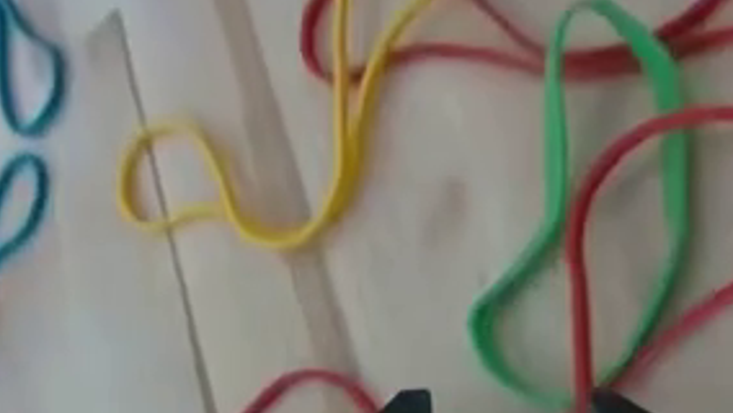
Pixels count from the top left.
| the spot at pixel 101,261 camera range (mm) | 236 |
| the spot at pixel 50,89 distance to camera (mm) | 266 |
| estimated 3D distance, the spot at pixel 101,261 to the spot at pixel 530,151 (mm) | 131 |
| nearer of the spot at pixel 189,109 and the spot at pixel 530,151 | spot at pixel 530,151 |
